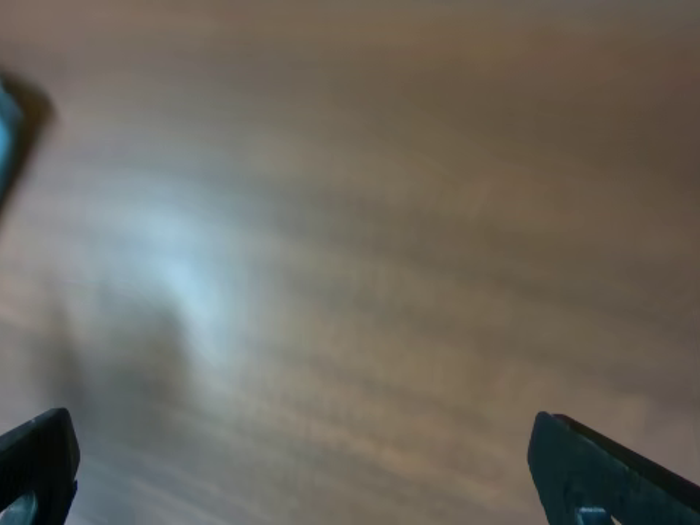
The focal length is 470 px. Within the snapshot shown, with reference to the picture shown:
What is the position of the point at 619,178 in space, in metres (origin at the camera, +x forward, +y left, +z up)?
(0.371, -0.202, 0.063)

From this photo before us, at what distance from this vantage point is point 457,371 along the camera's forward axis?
1.163 ft

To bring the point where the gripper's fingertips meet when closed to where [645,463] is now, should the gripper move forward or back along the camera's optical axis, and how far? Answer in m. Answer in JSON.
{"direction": "back", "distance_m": 0.020}

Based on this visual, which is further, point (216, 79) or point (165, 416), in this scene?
point (216, 79)

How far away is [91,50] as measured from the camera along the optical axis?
0.505 m

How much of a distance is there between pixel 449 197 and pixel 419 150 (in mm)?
49

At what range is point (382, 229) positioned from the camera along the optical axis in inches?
15.45

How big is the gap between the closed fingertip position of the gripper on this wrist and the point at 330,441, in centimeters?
28.0

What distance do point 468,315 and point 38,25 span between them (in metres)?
0.586

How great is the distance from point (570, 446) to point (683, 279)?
0.326 m

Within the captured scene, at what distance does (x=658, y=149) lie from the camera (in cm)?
37.2

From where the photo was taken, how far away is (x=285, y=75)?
44.8 cm

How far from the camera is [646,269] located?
352 mm

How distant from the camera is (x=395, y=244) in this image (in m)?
0.387

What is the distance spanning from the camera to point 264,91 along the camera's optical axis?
0.448m

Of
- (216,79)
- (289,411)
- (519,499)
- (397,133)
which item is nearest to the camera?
(519,499)

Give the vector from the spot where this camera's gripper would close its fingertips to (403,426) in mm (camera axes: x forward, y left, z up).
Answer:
(255, -46, -85)

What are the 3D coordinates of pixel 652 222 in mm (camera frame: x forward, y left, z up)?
(359, -219, 29)

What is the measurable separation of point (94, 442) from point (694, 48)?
58.1 centimetres

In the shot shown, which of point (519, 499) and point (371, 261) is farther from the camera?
point (371, 261)

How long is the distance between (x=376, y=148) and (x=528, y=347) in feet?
0.661

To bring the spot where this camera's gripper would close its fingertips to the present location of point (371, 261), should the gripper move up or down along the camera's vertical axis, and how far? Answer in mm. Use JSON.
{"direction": "up", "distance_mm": 35}

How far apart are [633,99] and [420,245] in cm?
20.1

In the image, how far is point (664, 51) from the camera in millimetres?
390

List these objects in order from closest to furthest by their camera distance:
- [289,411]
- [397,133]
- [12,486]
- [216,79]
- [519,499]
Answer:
[12,486], [519,499], [289,411], [397,133], [216,79]

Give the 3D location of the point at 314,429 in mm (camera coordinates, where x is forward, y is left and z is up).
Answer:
(360, 28, -127)

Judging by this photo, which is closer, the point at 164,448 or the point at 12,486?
the point at 12,486
